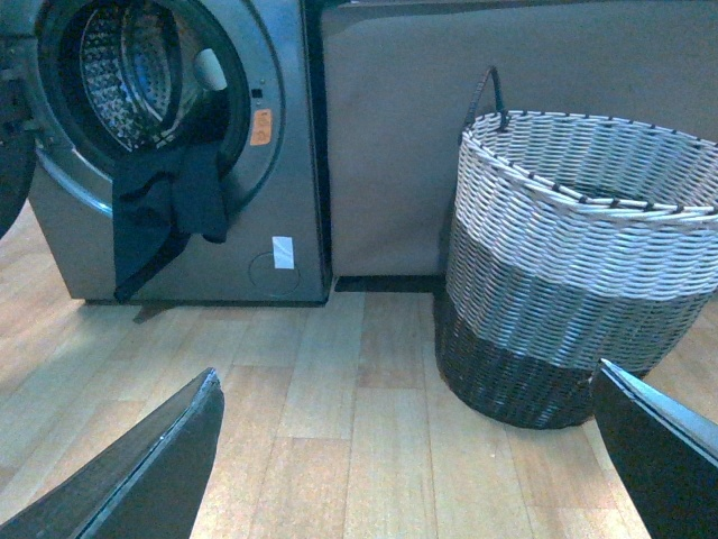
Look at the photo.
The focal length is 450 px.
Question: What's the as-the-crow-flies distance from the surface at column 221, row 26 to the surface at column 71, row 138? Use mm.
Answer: 364 mm.

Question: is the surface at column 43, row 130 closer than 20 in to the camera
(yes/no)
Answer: No.

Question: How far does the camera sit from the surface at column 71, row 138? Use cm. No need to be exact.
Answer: 84 cm.

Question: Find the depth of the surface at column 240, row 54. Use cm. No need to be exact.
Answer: 76 cm.

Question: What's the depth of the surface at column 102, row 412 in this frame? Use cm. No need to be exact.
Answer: 81 cm.

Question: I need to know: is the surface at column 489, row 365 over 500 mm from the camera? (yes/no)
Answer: Yes.

